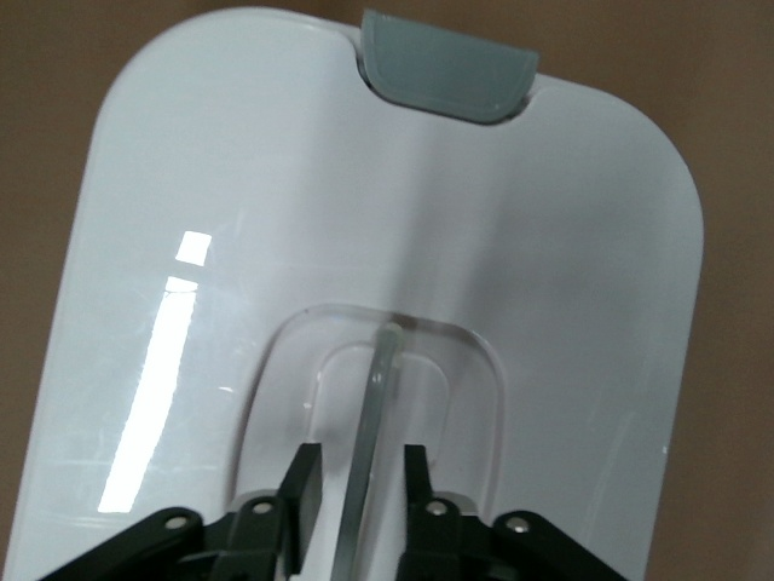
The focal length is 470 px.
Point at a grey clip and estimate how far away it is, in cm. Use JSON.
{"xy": [417, 65], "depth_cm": 20.0}
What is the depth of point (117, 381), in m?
0.185
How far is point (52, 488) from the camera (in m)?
0.180
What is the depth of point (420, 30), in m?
0.199
